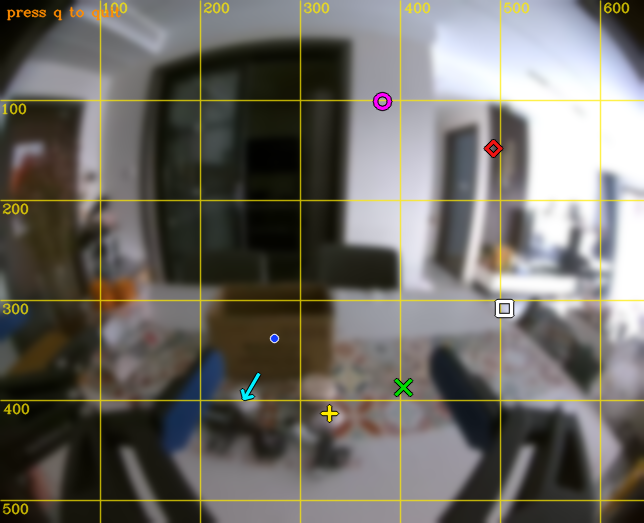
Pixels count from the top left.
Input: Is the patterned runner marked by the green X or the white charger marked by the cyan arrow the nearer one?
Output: Looks like the white charger.
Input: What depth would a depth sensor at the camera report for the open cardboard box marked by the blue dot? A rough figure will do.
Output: Looks like 17 inches.
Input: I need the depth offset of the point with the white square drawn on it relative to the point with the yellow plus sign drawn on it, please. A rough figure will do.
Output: Depth difference is 71 inches.
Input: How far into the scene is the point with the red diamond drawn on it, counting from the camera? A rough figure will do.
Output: Maybe 81 inches.
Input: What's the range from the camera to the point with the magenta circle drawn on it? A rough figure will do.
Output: Maybe 52 inches.
